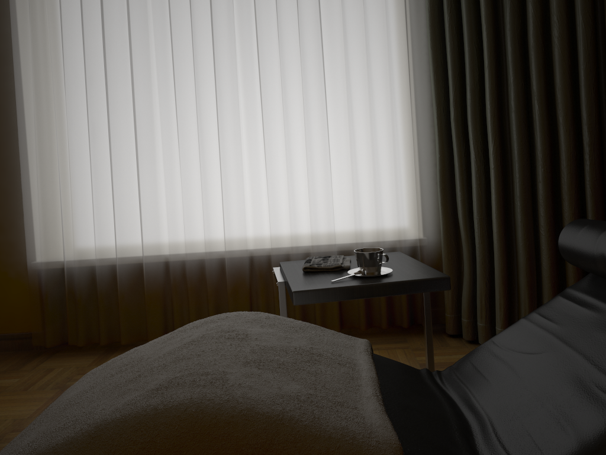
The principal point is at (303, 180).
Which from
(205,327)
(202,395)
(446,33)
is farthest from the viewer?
(446,33)

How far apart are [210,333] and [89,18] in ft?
6.83

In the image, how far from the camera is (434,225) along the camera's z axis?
267 centimetres

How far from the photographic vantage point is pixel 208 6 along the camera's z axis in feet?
8.81

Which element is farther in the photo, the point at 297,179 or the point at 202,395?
the point at 297,179

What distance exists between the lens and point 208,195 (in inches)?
106

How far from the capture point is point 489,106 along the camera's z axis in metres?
2.31

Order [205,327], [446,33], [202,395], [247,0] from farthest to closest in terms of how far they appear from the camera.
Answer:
[247,0]
[446,33]
[205,327]
[202,395]

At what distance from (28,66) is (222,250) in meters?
1.39

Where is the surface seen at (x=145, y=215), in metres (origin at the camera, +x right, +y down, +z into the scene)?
(-0.81, 0.18, 2.68)

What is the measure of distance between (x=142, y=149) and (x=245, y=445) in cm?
206

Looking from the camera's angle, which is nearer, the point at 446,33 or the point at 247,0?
the point at 446,33

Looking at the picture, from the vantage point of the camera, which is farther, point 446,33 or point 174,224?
point 174,224

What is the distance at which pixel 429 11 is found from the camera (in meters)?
2.51

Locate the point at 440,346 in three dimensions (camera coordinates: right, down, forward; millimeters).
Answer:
(650, 786, 2470)

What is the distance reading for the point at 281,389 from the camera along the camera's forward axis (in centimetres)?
96

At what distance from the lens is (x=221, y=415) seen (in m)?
0.86

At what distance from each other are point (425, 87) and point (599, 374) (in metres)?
1.84

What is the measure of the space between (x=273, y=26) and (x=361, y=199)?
3.25 ft

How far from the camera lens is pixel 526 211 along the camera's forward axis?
2228 millimetres

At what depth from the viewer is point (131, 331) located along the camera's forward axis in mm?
2718

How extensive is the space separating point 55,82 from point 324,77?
139 centimetres

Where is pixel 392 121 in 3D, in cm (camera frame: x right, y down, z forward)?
(45, -30, 263)
